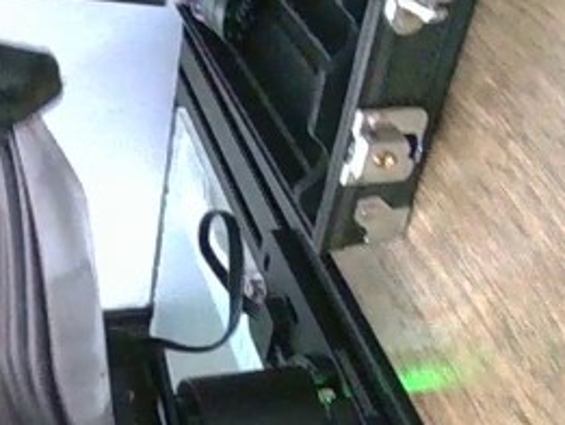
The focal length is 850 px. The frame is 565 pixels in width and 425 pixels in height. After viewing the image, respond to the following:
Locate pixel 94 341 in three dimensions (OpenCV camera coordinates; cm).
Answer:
(-1.4, 1.0, 6.3)

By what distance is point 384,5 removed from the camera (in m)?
0.241

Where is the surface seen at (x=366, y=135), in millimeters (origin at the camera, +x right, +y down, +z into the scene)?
(25, -23, 266)

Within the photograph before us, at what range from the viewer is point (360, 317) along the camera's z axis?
34.4cm

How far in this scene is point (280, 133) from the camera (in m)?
0.339

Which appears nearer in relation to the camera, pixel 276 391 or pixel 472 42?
pixel 472 42

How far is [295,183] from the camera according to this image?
31.3 centimetres

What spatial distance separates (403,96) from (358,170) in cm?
2.6

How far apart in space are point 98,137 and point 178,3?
18.7 centimetres

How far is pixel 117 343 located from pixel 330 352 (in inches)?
3.52

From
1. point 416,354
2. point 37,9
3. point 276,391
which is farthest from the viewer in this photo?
point 37,9

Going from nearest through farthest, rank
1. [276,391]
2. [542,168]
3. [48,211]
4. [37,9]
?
1. [48,211]
2. [542,168]
3. [276,391]
4. [37,9]

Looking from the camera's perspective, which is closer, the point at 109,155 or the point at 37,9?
the point at 37,9

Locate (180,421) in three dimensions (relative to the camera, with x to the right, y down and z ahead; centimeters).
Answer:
(-3.9, 8.0, 32.1)

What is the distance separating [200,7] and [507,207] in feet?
0.624

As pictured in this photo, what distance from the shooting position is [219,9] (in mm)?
373

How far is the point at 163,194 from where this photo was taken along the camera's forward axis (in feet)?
2.113

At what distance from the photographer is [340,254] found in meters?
0.356

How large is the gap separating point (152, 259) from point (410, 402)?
1.313 feet

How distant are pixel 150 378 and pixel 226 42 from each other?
0.158 metres

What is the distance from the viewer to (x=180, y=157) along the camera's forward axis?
58.4 centimetres

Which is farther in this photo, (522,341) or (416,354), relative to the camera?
(416,354)

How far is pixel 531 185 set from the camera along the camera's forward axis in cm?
24.2
